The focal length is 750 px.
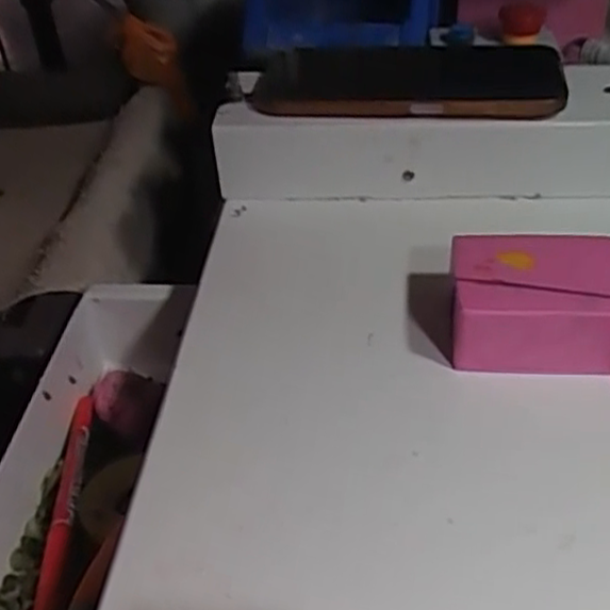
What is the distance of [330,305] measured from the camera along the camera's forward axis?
14.08 inches

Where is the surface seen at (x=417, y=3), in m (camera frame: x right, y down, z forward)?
(0.082, -0.218, 0.540)

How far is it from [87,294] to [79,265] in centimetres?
8.0

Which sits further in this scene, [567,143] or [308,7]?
[308,7]

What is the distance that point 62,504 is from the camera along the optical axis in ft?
1.186

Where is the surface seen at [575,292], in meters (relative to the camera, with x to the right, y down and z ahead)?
(0.105, -0.005, 0.288)

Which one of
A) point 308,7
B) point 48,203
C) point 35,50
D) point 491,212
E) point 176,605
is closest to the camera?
point 176,605

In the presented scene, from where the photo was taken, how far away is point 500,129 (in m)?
0.376

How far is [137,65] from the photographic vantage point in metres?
0.725

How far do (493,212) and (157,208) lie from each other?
0.322 metres

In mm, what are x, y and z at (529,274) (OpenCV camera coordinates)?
(89, -12, 293)

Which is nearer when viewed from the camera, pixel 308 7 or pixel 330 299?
pixel 330 299

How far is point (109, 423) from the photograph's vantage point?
420mm

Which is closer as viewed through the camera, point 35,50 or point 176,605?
point 176,605

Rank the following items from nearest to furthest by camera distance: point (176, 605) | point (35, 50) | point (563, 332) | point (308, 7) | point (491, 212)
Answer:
point (176, 605) < point (563, 332) < point (491, 212) < point (308, 7) < point (35, 50)

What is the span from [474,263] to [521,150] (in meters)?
0.102

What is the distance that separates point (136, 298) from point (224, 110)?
0.119m

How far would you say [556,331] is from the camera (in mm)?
287

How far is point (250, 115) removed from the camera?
15.75 inches

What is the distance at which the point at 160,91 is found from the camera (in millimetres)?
730

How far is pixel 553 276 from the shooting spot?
295 mm

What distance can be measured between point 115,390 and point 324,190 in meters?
0.163

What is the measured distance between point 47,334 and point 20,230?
21.4 cm
